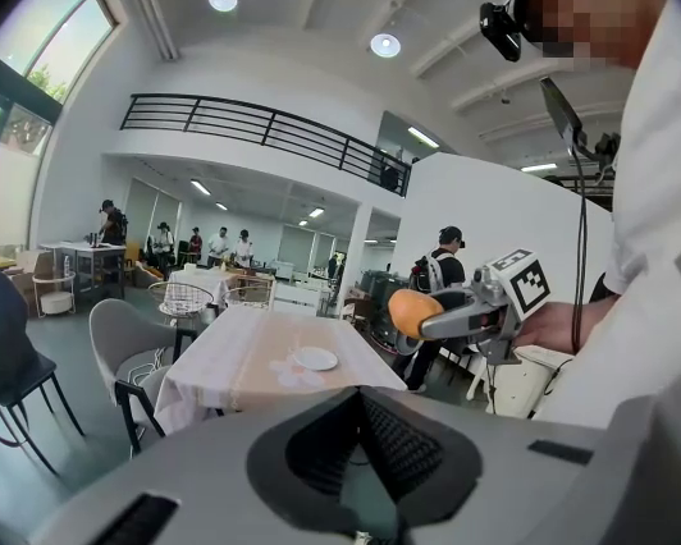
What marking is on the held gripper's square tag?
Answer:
A black-and-white blocky code pattern
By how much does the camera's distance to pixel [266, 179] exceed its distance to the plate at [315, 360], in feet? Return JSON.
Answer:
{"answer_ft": 10.6}
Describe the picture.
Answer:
A wide-angle gripper view shows a person on the right holding another gripper with a rounded orange object, near a cloth-covered table with a plate, in a large white room where several people stand in the background.
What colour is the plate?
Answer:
White
